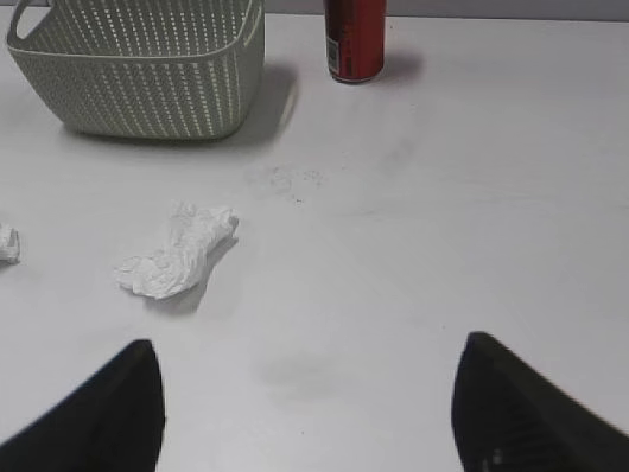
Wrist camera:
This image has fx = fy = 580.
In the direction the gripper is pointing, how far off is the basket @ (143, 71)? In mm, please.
That'd be 373 mm.
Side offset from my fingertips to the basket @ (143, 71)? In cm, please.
Looks like 12.1 cm left.
